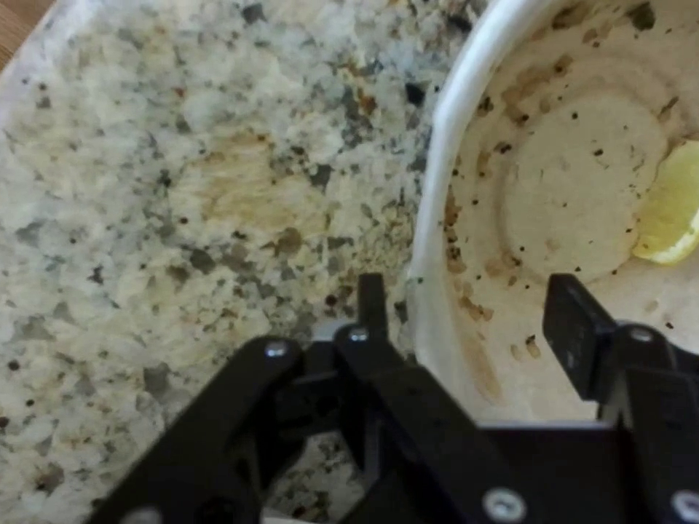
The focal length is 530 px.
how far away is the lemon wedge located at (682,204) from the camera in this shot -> 22.0 centimeters
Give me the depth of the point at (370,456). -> 10.7 centimeters
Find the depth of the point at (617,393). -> 10.4 centimeters
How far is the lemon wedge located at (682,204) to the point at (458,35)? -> 12.0 centimeters
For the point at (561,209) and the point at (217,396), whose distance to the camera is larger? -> the point at (561,209)
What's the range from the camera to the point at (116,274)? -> 18.5 centimeters
